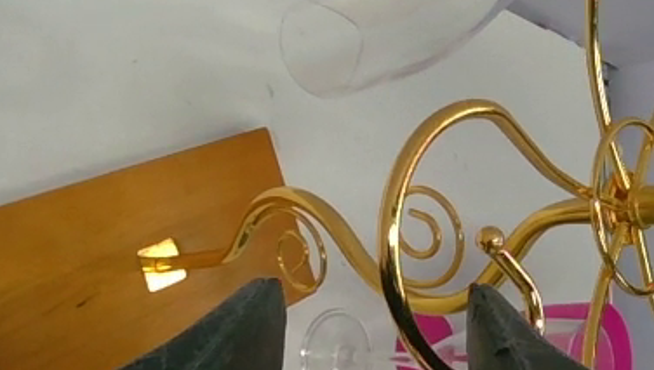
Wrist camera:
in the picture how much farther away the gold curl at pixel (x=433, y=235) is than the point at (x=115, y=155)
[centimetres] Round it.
17

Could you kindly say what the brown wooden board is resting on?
A white surface.

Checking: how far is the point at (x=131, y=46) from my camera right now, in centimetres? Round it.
48

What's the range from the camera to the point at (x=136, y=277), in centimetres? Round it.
44

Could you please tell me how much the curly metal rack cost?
Sorry, the photo can't show that.

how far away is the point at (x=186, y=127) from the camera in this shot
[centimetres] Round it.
50

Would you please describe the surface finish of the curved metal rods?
Smooth and shiny.

